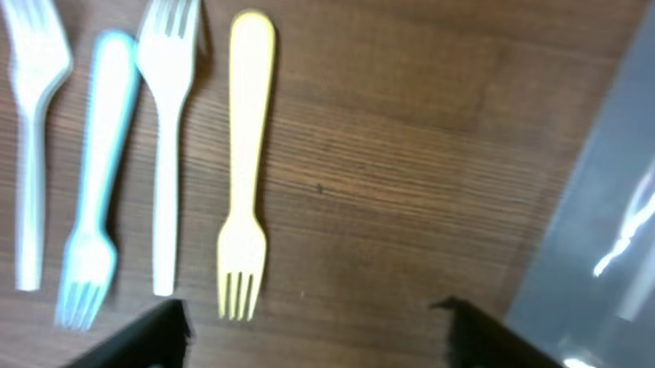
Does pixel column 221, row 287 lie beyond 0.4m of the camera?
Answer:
No
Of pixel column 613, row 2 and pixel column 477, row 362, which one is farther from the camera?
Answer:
pixel column 613, row 2
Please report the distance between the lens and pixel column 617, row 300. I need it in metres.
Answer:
0.216
